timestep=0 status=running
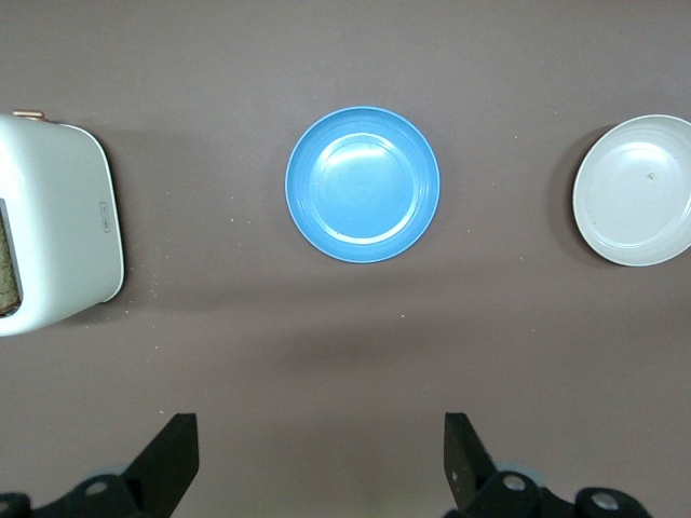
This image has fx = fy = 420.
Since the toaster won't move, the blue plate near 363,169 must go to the left in the image to meet it.
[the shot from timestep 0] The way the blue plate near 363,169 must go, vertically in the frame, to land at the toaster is down.
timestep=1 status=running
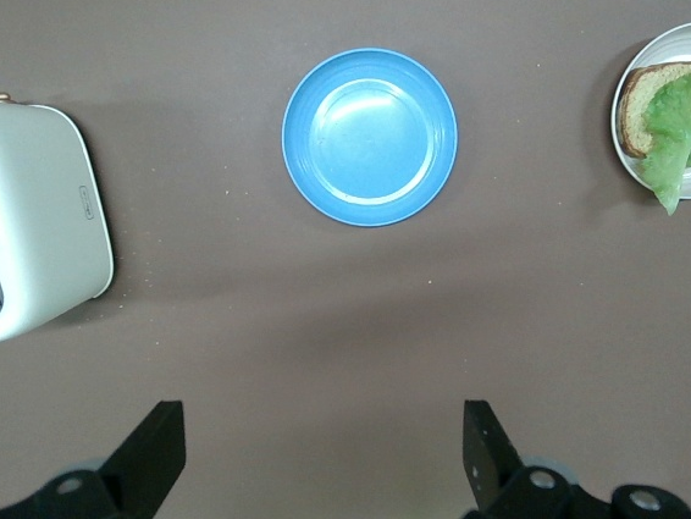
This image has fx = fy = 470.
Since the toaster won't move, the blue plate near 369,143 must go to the left in the image to meet it.
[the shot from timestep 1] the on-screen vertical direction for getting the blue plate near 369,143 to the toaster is down
